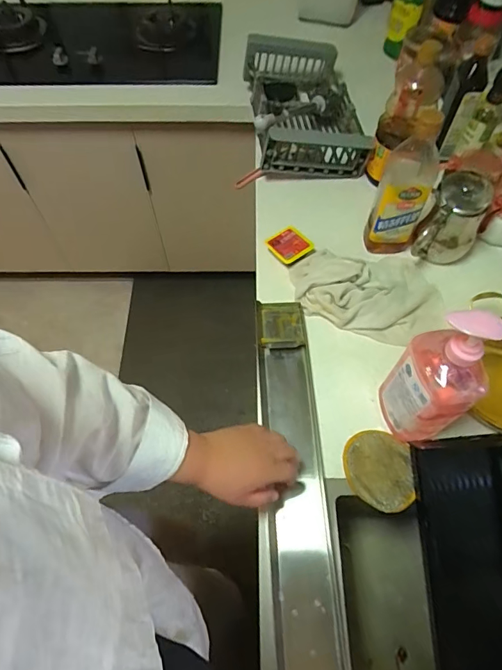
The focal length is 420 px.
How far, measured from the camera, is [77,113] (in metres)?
1.020

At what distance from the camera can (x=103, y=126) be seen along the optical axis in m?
1.076

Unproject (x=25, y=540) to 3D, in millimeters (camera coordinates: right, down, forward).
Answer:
(-98, 90, 184)

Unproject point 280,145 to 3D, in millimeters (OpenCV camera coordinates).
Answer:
(58, -381, 849)

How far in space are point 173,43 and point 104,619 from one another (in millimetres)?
1283

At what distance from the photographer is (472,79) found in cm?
78.1

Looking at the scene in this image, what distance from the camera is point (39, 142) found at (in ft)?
3.617

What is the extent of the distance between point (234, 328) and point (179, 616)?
46.24 inches

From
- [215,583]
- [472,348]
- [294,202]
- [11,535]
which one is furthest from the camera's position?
[294,202]

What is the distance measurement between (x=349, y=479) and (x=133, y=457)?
318 millimetres

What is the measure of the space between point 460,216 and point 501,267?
158mm

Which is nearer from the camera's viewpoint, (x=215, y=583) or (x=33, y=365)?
(x=33, y=365)

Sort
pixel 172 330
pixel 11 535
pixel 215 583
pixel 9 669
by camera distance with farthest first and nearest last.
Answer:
pixel 172 330 → pixel 215 583 → pixel 11 535 → pixel 9 669

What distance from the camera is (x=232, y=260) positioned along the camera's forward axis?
163.3cm

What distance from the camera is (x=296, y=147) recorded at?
86.6 cm

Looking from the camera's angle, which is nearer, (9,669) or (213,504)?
(9,669)

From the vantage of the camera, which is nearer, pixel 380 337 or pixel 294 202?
pixel 380 337

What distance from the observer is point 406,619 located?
0.699m

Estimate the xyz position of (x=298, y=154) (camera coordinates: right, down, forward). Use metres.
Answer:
(0.099, -0.375, 0.880)

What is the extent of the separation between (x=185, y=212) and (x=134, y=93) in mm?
426

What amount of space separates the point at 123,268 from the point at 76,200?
357 millimetres

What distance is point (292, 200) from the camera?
3.170ft

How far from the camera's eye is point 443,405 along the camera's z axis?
1.676ft
